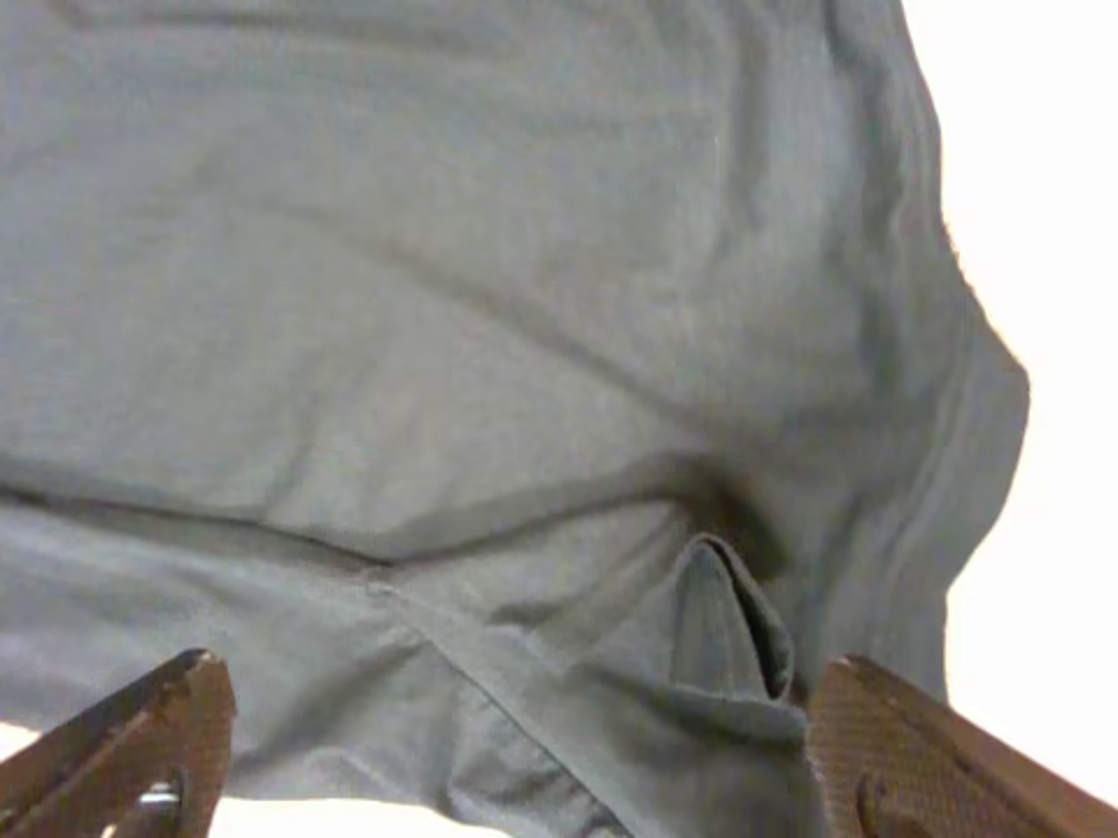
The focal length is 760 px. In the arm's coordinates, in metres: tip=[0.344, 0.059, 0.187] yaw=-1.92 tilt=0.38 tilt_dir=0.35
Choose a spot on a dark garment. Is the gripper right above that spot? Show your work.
Dark garment: pixel (399, 336)
Where the gripper would land: (651, 437)
Gap right in the image: about -0.102 m
Gap up in the image: about 0.035 m
Image right, in the arm's axes = (cos(yaw), sin(yaw)) = (cos(-1.92), sin(-1.92)) = (-0.342, -0.940)
Image up, in the arm's axes = (-sin(yaw), cos(yaw)) = (0.940, -0.342)
Move = gap right * image right + gap up * image up = -0.102 * (-0.342, -0.940) + 0.035 * (0.940, -0.342) = (0.068, 0.084) m
Goal = tip + move = (0.344, 0.059) + (0.068, 0.084) = (0.412, 0.143) m
Length of the move = sqrt(0.068^2 + 0.084^2) = 0.108 m
Lined up (within 0.02 m)? 0.108 >= 0.02, so no
